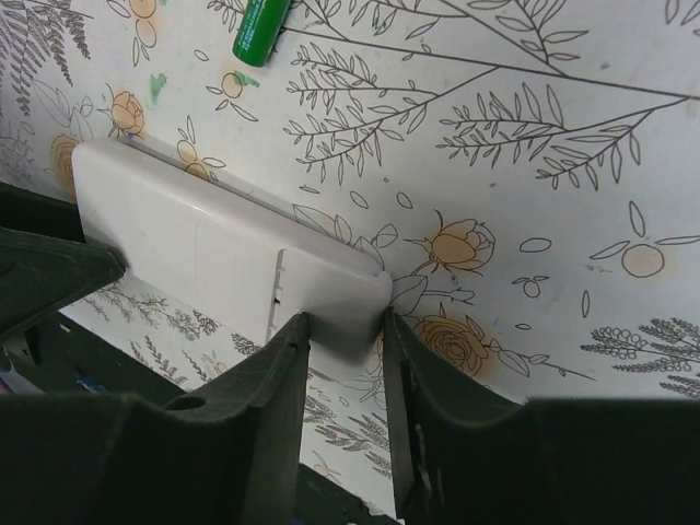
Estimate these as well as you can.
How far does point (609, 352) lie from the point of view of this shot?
approx. 12.2 centimetres

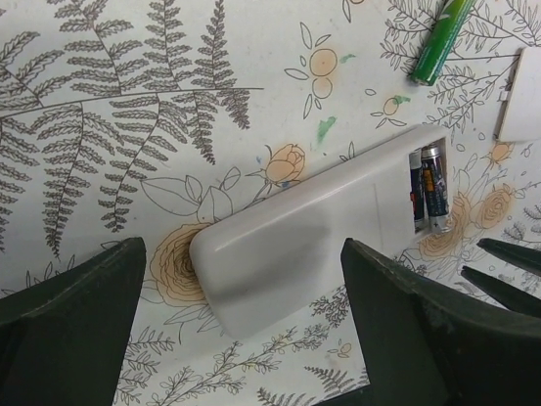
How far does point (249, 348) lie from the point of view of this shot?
approx. 19.4 centimetres

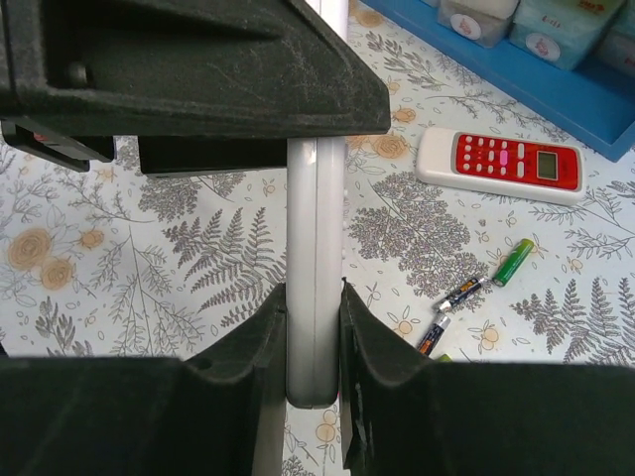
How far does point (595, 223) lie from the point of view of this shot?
approx. 30.7 centimetres

